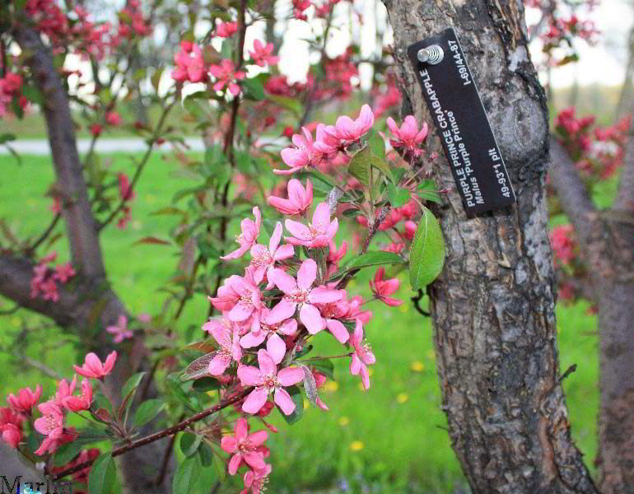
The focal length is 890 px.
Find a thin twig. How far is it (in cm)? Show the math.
Location: (159, 434)
Edges: (53, 480), (251, 389)
Size in pixels = sqrt((251 - 53)**2 + (480 - 389)**2) = 218 px
True size ~ 11.0 cm
Depth = focal length * true size / size in pixels = 890 * 11.0 / 218 = 44.9 cm
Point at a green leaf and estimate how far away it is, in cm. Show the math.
Location: (426, 252)
Edges: (421, 288), (431, 212)
Size in pixels = sqrt((431 - 421)**2 + (288 - 212)**2) = 77 px
True size ~ 3.9 cm
Depth = focal length * true size / size in pixels = 890 * 3.9 / 77 = 45.1 cm
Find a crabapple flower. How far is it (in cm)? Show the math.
Location: (302, 296)
Edges: (281, 269), (321, 329)
Size in pixels = sqrt((321 - 281)**2 + (329 - 269)**2) = 72 px
True size ~ 3.3 cm
Depth = focal length * true size / size in pixels = 890 * 3.3 / 72 = 40.8 cm
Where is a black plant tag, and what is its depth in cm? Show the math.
Location: (462, 125)
Edges: (431, 36), (493, 207)
Size in pixels = sqrt((493 - 431)**2 + (207 - 36)**2) = 182 px
True size ~ 9.7 cm
Depth = focal length * true size / size in pixels = 890 * 9.7 / 182 = 47.4 cm
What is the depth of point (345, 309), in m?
0.427
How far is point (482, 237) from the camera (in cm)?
49.1
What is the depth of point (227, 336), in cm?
43.1
